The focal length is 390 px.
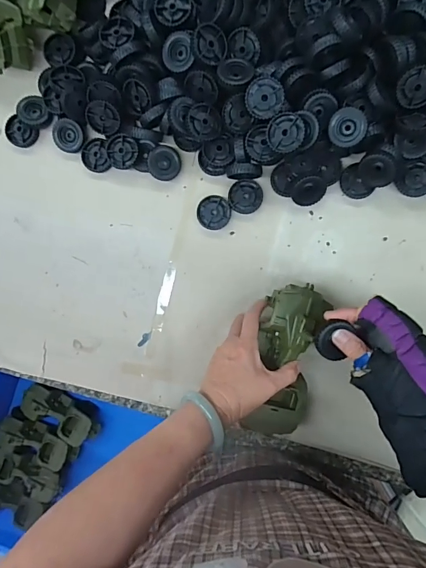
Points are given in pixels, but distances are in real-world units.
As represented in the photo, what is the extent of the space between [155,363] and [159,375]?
0.017 meters

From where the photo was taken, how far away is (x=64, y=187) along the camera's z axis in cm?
54.4

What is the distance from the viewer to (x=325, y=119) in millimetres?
469

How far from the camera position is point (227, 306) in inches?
20.81

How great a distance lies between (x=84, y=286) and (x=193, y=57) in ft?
1.066

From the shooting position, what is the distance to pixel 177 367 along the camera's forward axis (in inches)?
21.07

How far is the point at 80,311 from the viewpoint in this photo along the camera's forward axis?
0.551 m

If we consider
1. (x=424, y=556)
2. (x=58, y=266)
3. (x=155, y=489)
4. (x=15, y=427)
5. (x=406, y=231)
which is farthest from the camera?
(x=15, y=427)

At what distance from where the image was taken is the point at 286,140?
45.5 cm

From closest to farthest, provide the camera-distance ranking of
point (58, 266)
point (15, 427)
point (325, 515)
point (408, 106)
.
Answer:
point (325, 515), point (408, 106), point (58, 266), point (15, 427)

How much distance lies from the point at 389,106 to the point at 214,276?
290 mm

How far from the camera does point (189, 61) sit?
18.38 inches

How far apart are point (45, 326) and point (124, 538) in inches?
12.91

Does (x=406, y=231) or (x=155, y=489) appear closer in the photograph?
(x=155, y=489)

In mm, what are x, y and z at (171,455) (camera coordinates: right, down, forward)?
(-38, 160, 366)

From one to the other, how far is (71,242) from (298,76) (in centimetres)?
36.0

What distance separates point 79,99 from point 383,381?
1.592 feet

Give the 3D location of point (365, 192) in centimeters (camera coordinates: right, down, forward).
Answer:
(19.3, -11.5, 49.7)

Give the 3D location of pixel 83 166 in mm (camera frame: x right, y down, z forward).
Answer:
(-176, -160, 536)

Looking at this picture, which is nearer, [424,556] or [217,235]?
[424,556]

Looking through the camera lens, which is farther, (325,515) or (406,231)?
(406,231)

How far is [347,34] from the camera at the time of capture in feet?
1.409

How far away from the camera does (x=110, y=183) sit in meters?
0.535
